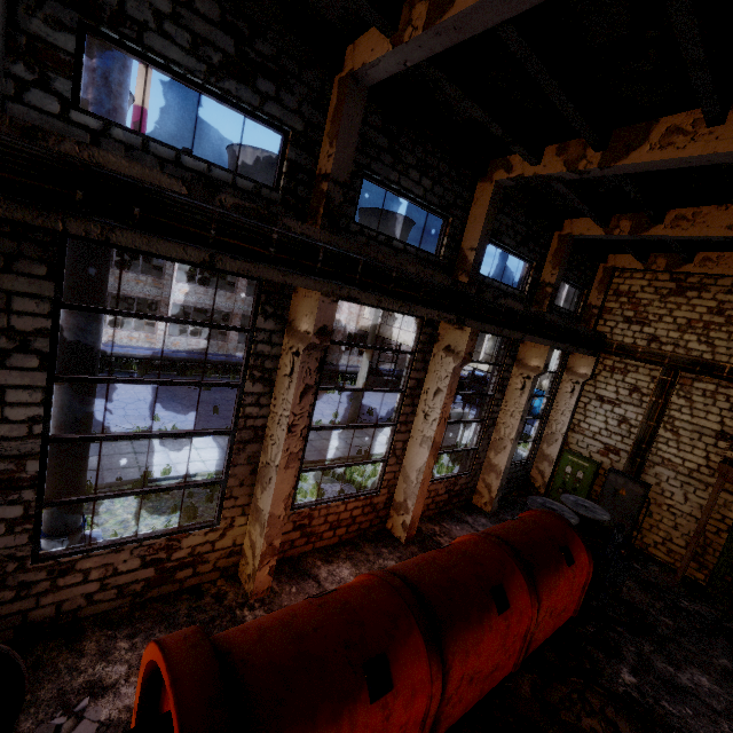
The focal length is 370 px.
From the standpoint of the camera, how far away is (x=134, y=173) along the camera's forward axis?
4.39 metres

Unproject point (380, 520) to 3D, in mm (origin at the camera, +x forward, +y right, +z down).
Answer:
(10828, 423, 4551)

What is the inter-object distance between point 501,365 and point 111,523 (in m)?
12.3

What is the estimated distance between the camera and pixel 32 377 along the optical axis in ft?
16.8

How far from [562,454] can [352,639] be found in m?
13.6

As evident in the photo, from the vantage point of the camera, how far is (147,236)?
475 centimetres

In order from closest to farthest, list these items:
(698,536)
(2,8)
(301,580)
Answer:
(2,8), (301,580), (698,536)

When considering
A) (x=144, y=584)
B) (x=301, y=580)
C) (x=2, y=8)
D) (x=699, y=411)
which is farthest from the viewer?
(x=699, y=411)

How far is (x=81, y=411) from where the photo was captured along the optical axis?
641cm

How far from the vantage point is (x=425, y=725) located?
17.2 ft

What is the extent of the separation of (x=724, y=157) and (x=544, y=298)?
6479 mm

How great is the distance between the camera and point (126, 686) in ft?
18.5

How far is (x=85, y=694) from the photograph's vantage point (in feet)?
17.7

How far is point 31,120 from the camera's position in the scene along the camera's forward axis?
444cm

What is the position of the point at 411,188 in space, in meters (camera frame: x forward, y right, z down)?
(8.18, 1.01, -3.97)

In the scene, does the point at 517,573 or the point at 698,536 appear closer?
the point at 517,573

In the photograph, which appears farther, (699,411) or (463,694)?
(699,411)

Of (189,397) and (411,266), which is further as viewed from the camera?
(189,397)

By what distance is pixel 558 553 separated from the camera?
8.45 metres

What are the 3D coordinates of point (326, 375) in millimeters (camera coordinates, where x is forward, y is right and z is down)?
(32281, -3480, 757)

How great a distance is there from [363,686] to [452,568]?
2.70 metres

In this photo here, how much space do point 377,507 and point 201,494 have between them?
18.2 ft

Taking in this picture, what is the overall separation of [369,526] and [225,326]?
23.5 feet
